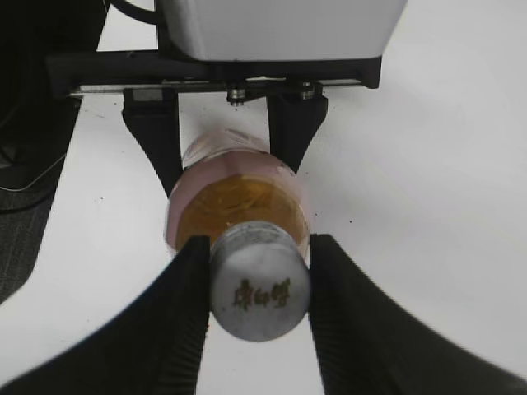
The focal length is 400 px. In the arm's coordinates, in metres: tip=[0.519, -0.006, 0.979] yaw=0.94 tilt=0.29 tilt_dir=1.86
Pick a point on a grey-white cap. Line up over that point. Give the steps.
Grey-white cap: at (260, 290)
Going straight down, the gripper lands at: (261, 266)
Gap right in the image ~ -0.004 m
Gap up in the image ~ 0.000 m
Image right, in the arm's axes = (cos(yaw), sin(yaw)) = (cos(0.94), sin(0.94)) = (0.590, 0.808)
Image up, in the arm's axes = (-sin(yaw), cos(yaw)) = (-0.808, 0.590)
Move = gap right * image right + gap up * image up = -0.004 * (0.590, 0.808) + 0.000 * (-0.808, 0.590) = (-0.002, -0.003) m
Target = tip + move = (0.519, -0.006) + (-0.002, -0.003) = (0.517, -0.009) m
Distance to move = sqrt((-0.002)**2 + (-0.003)**2) = 0.004 m
Lined up to begin with (within 0.02 m)? 0.004 < 0.02, so yes
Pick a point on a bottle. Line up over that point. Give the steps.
Bottle: at (238, 202)
Going straight down, the gripper lands at: (261, 266)
Gap right in the image ~ -0.003 m
Gap up in the image ~ 0.014 m
Image right, in the arm's axes = (cos(yaw), sin(yaw)) = (cos(0.94), sin(0.94)) = (0.590, 0.808)
Image up, in the arm's axes = (-sin(yaw), cos(yaw)) = (-0.808, 0.590)
Move = gap right * image right + gap up * image up = -0.003 * (0.590, 0.808) + 0.014 * (-0.808, 0.590) = (-0.013, 0.006) m
Target = tip + move = (0.519, -0.006) + (-0.013, 0.006) = (0.506, 0.000) m
Distance to move = sqrt((-0.013)**2 + 0.006**2) = 0.014 m
Lined up to begin with (within 0.02 m)? 0.014 < 0.02, so yes
